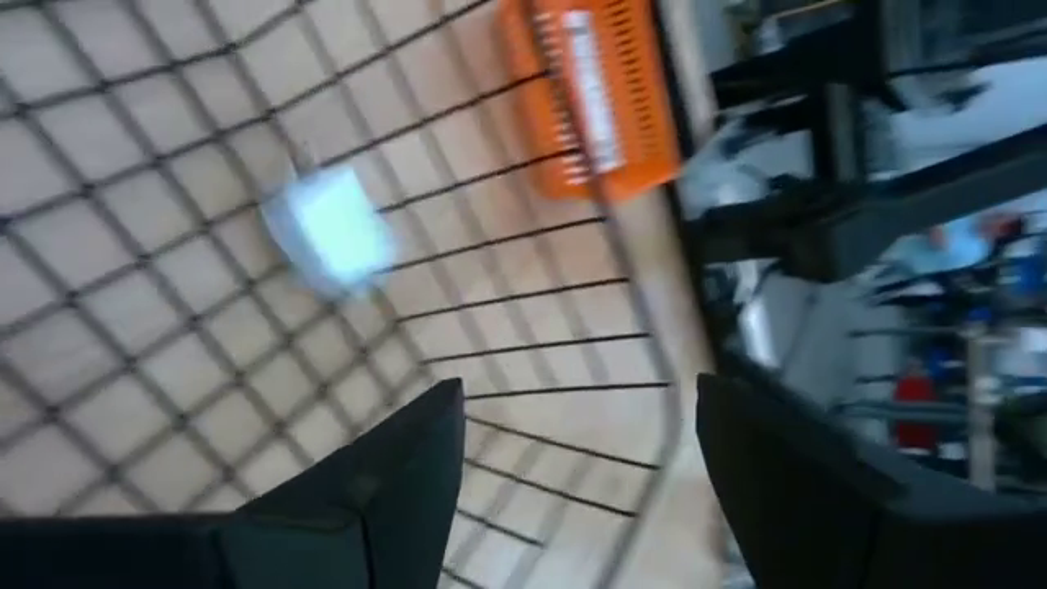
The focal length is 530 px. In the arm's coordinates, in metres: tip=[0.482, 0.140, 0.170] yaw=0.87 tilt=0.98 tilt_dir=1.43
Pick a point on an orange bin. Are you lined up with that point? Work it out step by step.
Orange bin: pixel (594, 38)
Going straight down, the gripper lands at: (231, 376)
Offset right in the picture ≈ 0.208 m
Offset up in the picture ≈ 0.230 m
Picture right, in the arm's axes = (cos(yaw), sin(yaw)) = (cos(0.87), sin(0.87)) = (0.645, 0.764)
Picture up, in the arm's axes = (-sin(yaw), cos(yaw)) = (-0.764, 0.645)
Move = offset right * picture right + offset up * picture up = 0.208 * (0.645, 0.764) + 0.230 * (-0.764, 0.645) = (-0.042, 0.307) m
Goal = tip + move = (0.482, 0.140) + (-0.042, 0.307) = (0.440, 0.447) m
Distance to move = sqrt((-0.042)^2 + 0.307^2) = 0.310 m
Lined up (within 0.02 m)? 0.310 >= 0.02, so no
